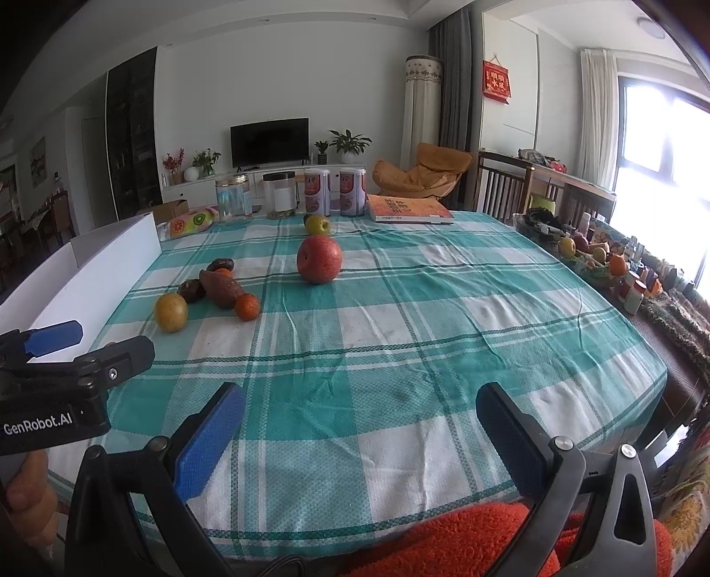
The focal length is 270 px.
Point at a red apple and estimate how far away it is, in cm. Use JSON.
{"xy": [319, 259], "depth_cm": 35.2}
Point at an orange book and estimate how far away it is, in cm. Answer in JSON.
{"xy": [385, 209], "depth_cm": 63.7}
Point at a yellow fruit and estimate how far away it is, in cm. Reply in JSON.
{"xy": [171, 307], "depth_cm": 27.2}
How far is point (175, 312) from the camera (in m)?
0.274
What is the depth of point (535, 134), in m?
1.990
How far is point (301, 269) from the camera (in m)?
0.369
